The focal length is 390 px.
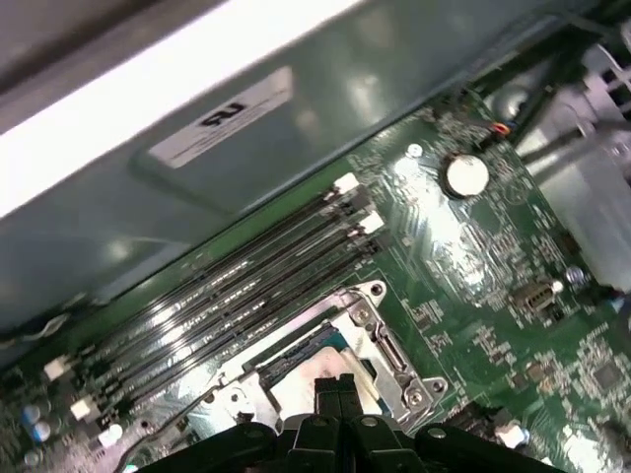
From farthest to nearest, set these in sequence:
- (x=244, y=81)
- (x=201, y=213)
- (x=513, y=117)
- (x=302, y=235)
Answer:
(x=513, y=117), (x=302, y=235), (x=201, y=213), (x=244, y=81)

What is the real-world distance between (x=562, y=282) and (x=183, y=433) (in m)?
0.20

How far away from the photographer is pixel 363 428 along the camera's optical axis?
4.25 inches

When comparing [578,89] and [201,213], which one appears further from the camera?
[578,89]

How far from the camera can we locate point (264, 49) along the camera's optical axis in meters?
0.06

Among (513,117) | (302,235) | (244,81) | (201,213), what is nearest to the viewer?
(244,81)

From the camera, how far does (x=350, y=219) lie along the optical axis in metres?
0.18

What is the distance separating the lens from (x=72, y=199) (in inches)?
2.79

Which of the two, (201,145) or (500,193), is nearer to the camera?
(201,145)

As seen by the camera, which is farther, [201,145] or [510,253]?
[510,253]

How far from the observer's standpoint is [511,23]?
0.15m

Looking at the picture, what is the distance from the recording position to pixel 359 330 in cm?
18.1

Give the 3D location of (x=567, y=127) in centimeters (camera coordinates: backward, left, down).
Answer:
(-21.3, -14.0, -6.2)

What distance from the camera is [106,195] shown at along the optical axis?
0.256 feet

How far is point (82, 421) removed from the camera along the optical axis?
180 mm

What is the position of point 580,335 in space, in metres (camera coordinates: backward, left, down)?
(-0.193, -0.133, 0.047)

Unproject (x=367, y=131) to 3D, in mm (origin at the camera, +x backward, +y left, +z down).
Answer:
(-182, -25, -51)

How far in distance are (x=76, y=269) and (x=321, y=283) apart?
0.10 metres

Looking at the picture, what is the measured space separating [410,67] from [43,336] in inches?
7.33

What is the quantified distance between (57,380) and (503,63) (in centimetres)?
26.5

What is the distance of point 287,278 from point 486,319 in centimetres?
9.9

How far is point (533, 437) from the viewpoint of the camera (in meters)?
0.19

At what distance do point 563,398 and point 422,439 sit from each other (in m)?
0.13
